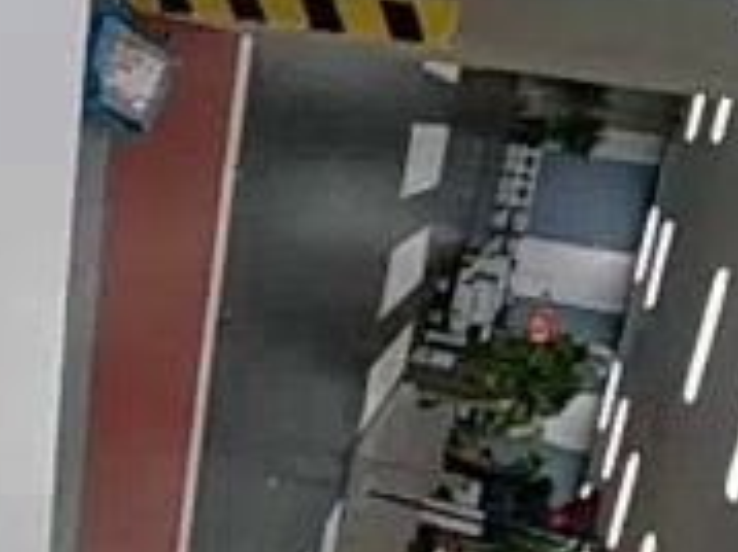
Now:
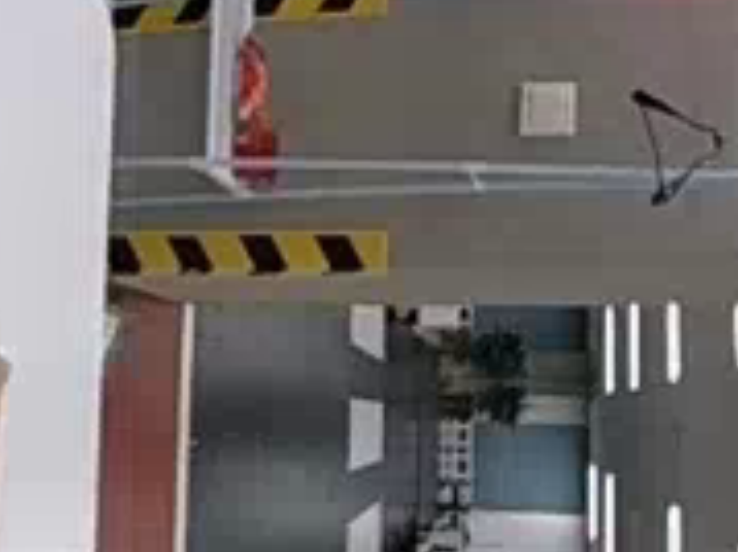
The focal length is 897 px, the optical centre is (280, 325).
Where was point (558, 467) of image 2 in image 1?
[621, 204]
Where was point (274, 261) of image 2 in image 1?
[331, 21]
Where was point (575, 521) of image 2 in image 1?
[625, 259]
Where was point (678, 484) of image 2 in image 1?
[735, 248]
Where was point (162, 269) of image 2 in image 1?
[213, 15]
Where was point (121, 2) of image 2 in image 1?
out of view
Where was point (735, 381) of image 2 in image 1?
out of view
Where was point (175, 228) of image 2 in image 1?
out of view
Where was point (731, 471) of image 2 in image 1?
out of view
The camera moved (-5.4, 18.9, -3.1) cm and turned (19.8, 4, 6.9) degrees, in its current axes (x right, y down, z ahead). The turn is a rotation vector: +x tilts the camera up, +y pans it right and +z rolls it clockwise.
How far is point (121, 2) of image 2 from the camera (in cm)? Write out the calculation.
In image 1: out of view, so can't triangulate
Estimated depth ≈ 231.7 cm
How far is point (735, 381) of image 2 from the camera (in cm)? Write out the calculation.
In image 1: out of view, so can't triangulate
Estimated depth ≈ 623.4 cm
